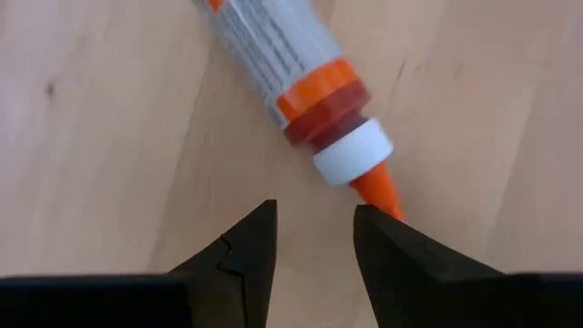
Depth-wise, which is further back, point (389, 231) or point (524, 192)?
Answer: Point (524, 192)
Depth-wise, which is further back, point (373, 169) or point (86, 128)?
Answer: Point (86, 128)
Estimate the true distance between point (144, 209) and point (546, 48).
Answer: 18.6 centimetres
